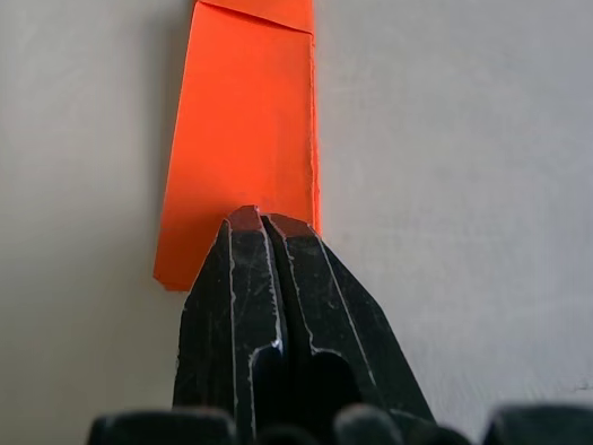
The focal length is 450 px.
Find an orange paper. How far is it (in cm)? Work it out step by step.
Location: (246, 139)
Endpoints: (181, 93), (316, 111)
Size in the image = √((316 - 181)² + (111 - 93)²) = 136 px
Actual size ≈ 3.6 cm
Distance = focal length × actual size / size in the image = 450 × 3.6 / 136 = 11.9 cm
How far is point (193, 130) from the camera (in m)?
0.110
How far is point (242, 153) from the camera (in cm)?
11.0
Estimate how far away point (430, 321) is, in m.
0.099
